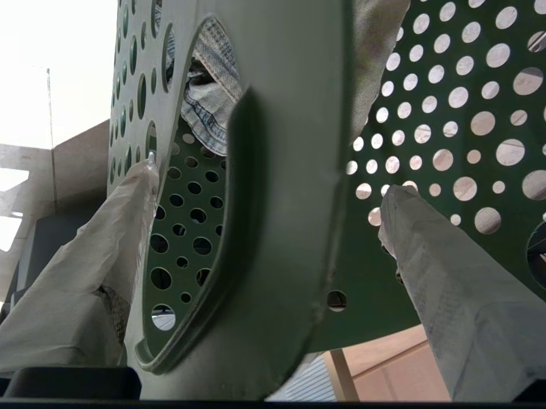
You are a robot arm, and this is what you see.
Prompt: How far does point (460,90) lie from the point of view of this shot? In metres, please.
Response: About 0.310 metres

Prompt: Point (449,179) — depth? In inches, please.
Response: About 12.6 inches

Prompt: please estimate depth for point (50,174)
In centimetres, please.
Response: About 49.1 centimetres

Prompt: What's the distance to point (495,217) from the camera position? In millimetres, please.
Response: About 288 millimetres

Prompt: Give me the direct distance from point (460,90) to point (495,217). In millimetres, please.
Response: About 105 millimetres

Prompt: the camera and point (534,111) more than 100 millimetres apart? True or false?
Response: True

